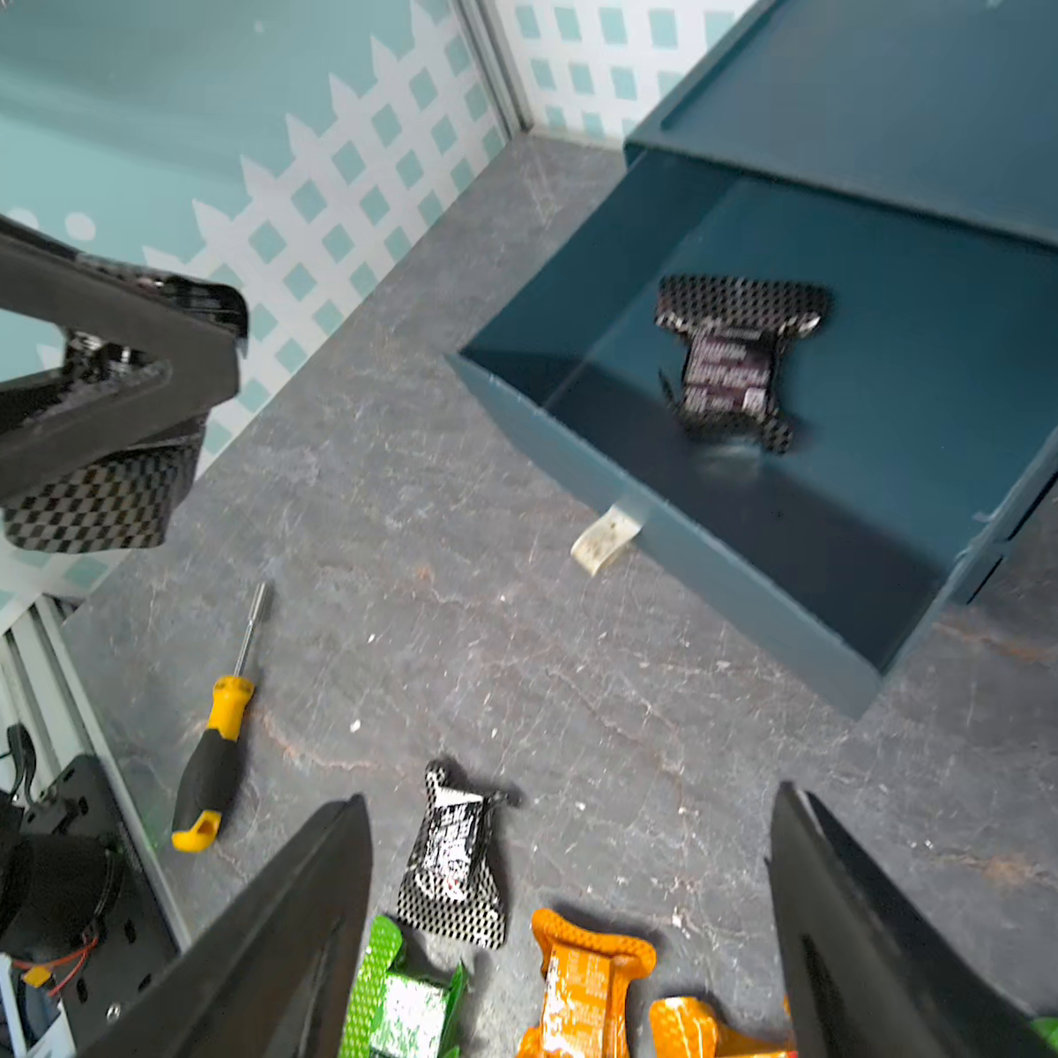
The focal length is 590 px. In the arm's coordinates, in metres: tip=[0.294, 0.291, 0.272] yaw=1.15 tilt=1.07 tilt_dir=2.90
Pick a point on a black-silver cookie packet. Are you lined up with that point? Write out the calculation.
Black-silver cookie packet: at (445, 897)
Spot straight below the gripper: (719, 905)
Offset right in the picture ≈ -0.154 m
Offset up in the picture ≈ 0.002 m
Picture right, in the arm's axes = (cos(yaw), sin(yaw)) = (cos(1.15), sin(1.15)) = (0.408, 0.913)
Picture up, in the arm's axes = (-sin(yaw), cos(yaw)) = (-0.913, 0.408)
Move = offset right × picture right + offset up × picture up = -0.154 × (0.408, 0.913) + 0.002 × (-0.913, 0.408) = (-0.065, -0.140) m
Target = tip + move = (0.294, 0.291) + (-0.065, -0.140) = (0.229, 0.151) m
Length of the move = √((-0.065)² + (-0.140)²) = 0.154 m
Lined up (within 0.02 m)? 0.154 ≥ 0.02, so no
